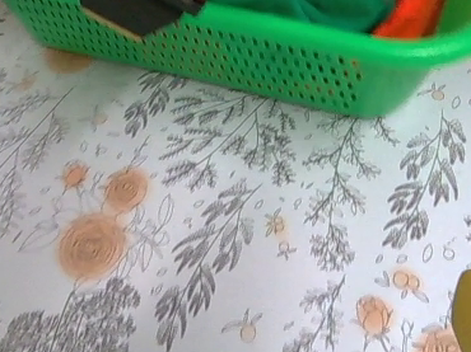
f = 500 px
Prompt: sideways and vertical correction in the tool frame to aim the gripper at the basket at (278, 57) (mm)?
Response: Right 46 mm and down 27 mm.

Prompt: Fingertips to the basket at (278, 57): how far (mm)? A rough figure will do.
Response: ~219 mm.

